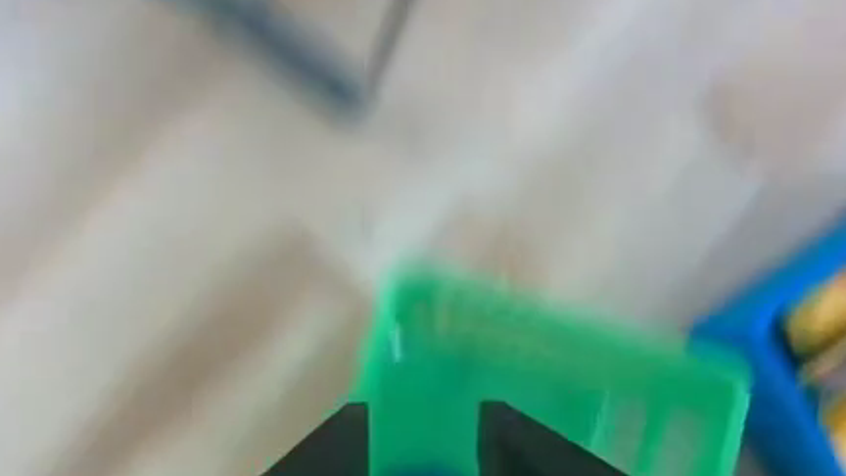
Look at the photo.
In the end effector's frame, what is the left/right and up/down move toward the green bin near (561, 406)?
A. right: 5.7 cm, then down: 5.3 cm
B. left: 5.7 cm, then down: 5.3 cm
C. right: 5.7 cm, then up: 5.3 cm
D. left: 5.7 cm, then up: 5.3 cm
A. right: 5.7 cm, then down: 5.3 cm

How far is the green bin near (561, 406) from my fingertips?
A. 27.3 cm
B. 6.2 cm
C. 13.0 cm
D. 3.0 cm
C. 13.0 cm

